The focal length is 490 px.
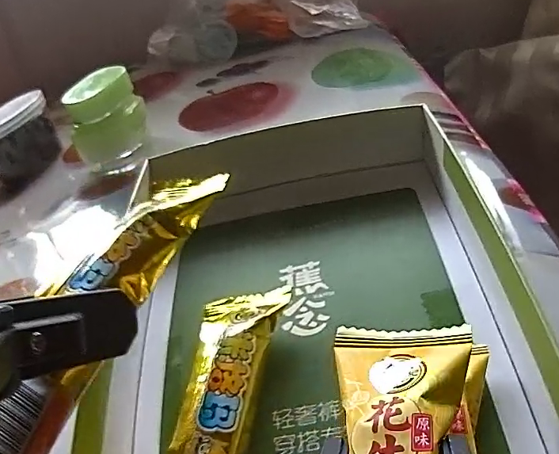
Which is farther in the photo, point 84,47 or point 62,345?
point 84,47

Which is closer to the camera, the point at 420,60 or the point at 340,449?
the point at 340,449

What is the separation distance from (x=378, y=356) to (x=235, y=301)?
0.259 ft

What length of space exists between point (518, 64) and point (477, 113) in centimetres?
8.1

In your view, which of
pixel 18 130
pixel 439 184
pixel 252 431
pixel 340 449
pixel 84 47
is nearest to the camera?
pixel 340 449

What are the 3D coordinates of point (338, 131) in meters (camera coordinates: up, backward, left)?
(0.049, -0.248, -0.029)

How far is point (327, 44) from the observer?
0.458 metres

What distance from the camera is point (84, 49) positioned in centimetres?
59.1

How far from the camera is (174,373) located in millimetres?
186

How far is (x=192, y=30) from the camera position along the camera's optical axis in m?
0.488

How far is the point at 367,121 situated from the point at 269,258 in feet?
0.283

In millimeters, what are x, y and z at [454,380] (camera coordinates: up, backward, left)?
(-38, -112, -44)

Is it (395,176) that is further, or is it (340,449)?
(395,176)

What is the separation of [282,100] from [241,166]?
0.136m

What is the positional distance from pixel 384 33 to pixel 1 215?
1.282 feet

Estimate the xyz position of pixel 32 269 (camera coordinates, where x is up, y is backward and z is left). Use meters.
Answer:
(-0.019, -0.280, 0.157)

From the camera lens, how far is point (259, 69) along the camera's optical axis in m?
0.446

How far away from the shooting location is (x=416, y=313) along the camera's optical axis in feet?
0.587

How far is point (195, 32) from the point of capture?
1.597ft

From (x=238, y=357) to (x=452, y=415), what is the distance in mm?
76

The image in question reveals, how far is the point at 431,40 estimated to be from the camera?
0.603 metres

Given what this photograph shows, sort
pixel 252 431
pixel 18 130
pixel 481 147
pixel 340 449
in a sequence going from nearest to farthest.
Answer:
pixel 340 449, pixel 252 431, pixel 481 147, pixel 18 130

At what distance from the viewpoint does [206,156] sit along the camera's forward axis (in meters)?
0.252
